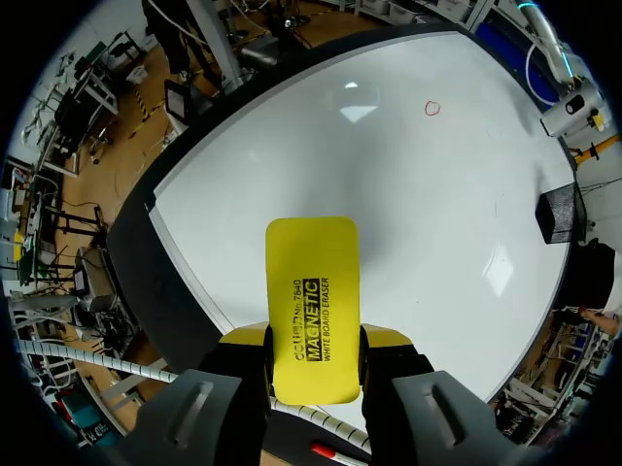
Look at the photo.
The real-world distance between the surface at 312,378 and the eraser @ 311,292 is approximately 0.044 m.
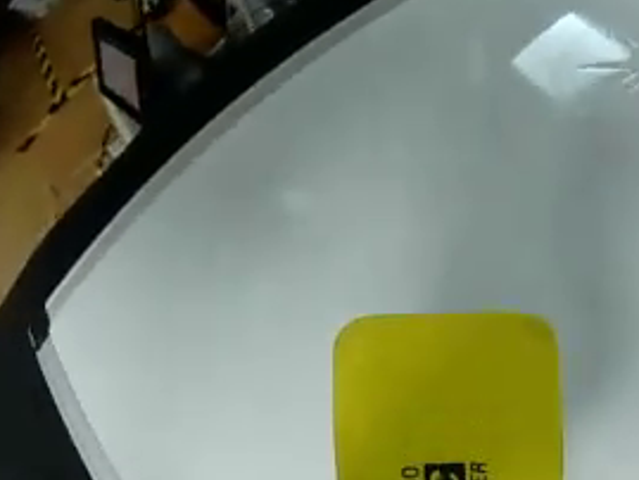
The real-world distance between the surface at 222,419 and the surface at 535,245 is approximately 0.163 m.
